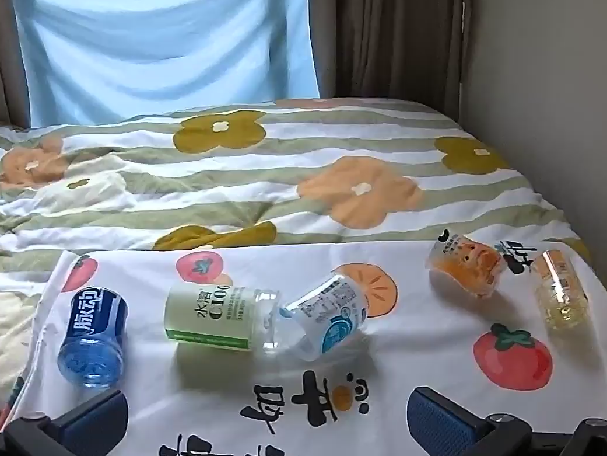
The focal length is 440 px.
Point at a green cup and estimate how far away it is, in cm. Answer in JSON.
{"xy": [215, 317], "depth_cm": 39.7}
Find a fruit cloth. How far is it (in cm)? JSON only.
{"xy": [393, 443], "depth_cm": 35.2}
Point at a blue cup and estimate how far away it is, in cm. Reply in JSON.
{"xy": [94, 338], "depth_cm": 37.8}
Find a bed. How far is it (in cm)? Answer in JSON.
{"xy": [160, 169], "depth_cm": 106.0}
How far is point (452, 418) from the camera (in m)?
0.11
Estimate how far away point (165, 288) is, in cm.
50.2
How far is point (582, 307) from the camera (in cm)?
39.3
